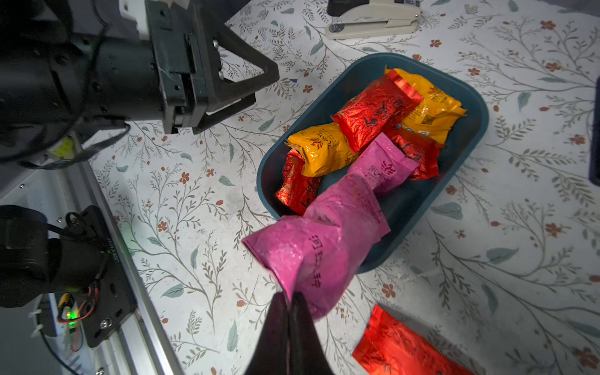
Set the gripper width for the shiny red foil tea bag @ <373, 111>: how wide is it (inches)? 2.1 inches.
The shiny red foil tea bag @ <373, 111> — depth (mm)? 246 millimetres.
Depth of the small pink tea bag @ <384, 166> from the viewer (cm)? 22.5 centimetres.
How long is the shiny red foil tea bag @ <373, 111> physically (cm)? 9.6 centimetres.
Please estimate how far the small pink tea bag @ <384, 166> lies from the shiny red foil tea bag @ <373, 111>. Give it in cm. 6.5 centimetres.
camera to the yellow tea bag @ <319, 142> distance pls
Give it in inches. 9.6 inches.
